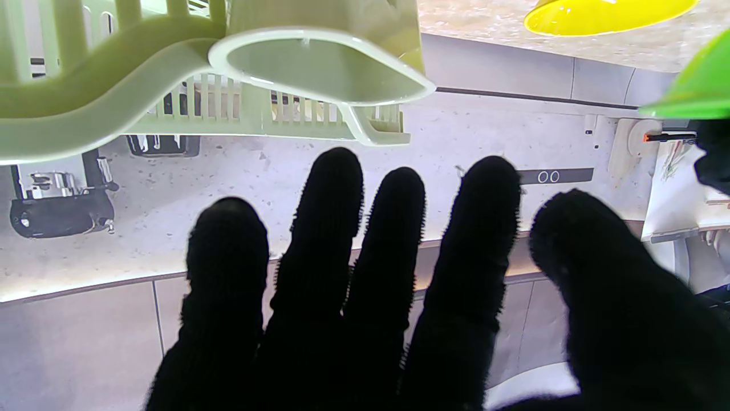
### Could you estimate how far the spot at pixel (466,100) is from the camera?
25.7 in

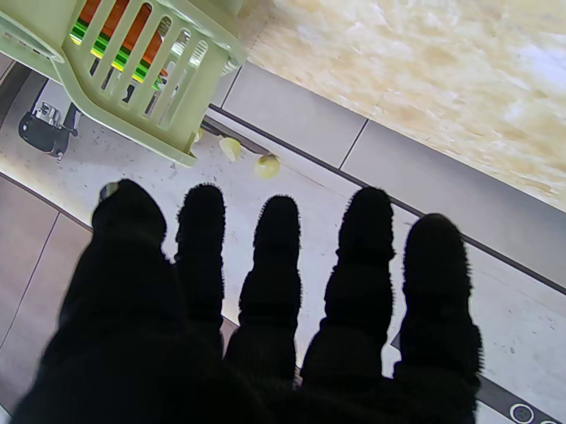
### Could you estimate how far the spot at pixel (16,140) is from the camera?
25.0 in

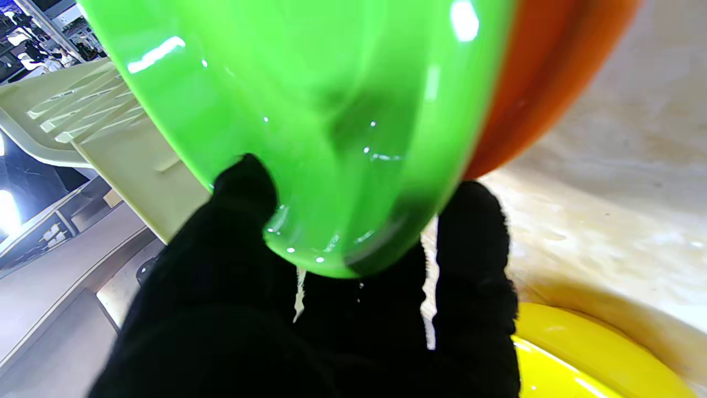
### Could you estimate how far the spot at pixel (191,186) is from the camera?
10.2 in

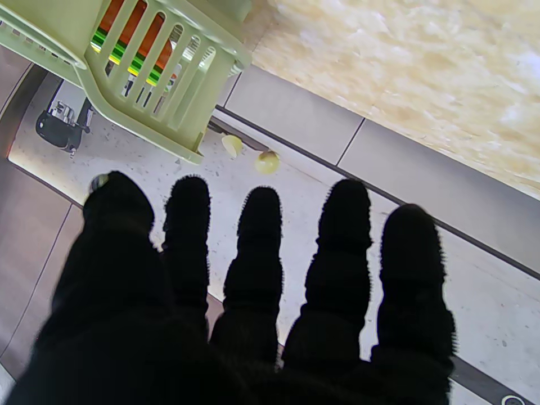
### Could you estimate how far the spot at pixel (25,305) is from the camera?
27.0 in

